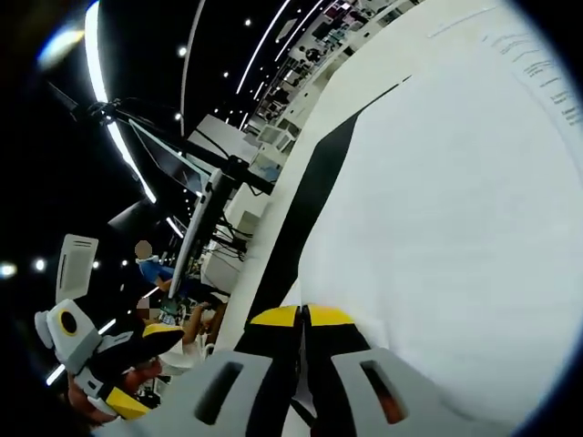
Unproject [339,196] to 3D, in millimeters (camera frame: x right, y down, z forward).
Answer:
(37, -24, 169)

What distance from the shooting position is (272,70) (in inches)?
163.15

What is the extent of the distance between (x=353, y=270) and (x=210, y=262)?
1576 millimetres

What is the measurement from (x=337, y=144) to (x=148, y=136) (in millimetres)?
357

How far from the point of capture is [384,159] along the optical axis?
129mm

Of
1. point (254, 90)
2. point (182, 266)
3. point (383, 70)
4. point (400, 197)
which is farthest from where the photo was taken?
point (254, 90)

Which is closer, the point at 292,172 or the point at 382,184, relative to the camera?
the point at 382,184

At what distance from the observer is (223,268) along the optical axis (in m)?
1.49

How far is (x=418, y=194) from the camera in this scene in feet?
0.29

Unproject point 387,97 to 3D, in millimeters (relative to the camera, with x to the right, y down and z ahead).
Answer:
(99, -140, 165)

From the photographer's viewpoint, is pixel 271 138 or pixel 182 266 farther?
pixel 271 138

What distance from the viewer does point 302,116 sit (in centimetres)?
234.3

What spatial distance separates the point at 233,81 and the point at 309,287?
18.615 ft

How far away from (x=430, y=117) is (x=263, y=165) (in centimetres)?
407.1

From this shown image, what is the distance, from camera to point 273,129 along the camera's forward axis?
278.7 cm

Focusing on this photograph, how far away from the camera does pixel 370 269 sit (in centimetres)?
9.7

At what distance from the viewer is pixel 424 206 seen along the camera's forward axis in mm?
82
